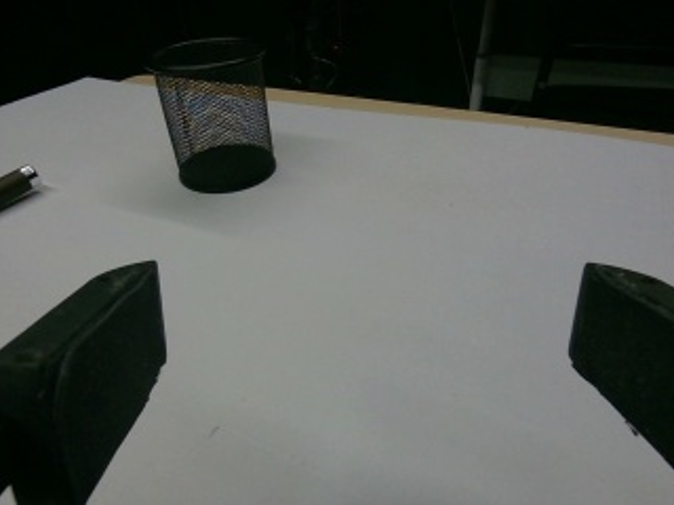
the cup at x=213, y=116 depth from viewpoint: 12.8 inches.
which farther the spot at x=502, y=352 vs the spot at x=133, y=333: The spot at x=502, y=352.
the spot at x=272, y=53 z distance from camera: 63.9 inches.
the spot at x=279, y=24 camera range: 61.3 inches.
